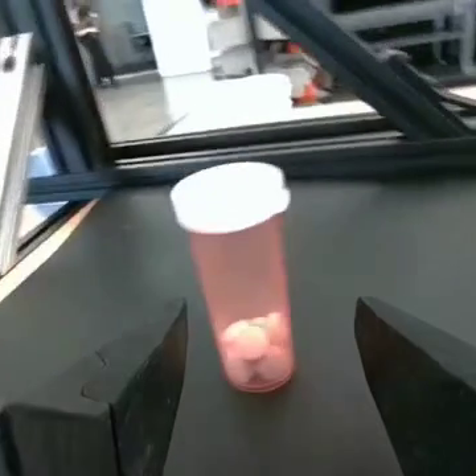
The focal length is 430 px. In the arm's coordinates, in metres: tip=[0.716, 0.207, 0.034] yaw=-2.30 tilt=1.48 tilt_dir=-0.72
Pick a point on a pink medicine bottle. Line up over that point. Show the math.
Pink medicine bottle: pixel (241, 283)
Spot straight below the gripper: (270, 312)
Error right in the image: about -0.006 m
Error up in the image: about 0.001 m
Image right, in the arm's axes = (cos(yaw), sin(yaw)) = (cos(-2.30), sin(-2.30)) = (-0.666, -0.746)
Image up, in the arm's axes = (-sin(yaw), cos(yaw)) = (0.746, -0.666)
Move = error right * image right + error up * image up = -0.006 * (-0.666, -0.746) + 0.001 * (0.746, -0.666) = (0.005, 0.004) m
Target = tip + move = (0.716, 0.207) + (0.005, 0.004) = (0.721, 0.211) m
Distance to move = sqrt(0.005^2 + 0.004^2) = 0.006 m
Already lined up (within 0.02 m)? 0.006 < 0.02, so yes
